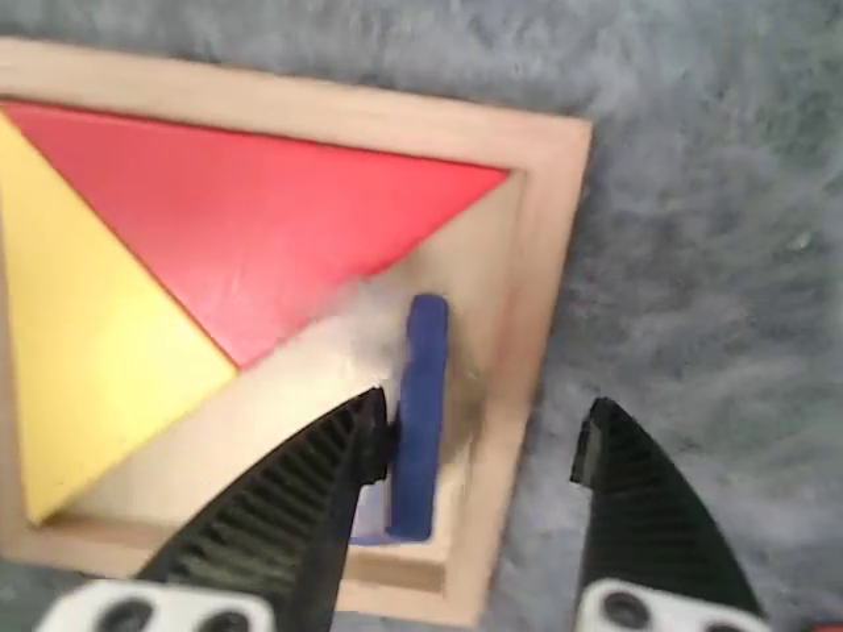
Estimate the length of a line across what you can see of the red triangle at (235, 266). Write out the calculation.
Physical span ≈ 4.5 cm
Opposite edges: (224, 351), (254, 134)
Span in pixels = √((254 - 224)² + (351 - 134)²) = 219 px
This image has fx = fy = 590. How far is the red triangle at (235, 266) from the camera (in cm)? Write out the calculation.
Distance = focal length × physical span / span in pixels = 590 × 4.5 / 219 = 12.1 cm
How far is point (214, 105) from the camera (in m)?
0.113
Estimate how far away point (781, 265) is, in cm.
12.2
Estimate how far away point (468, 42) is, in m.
0.112
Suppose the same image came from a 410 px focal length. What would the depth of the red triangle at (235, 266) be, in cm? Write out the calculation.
Distance = focal length × physical span / span in pixels = 410 × 4.5 / 219 = 8.4 cm
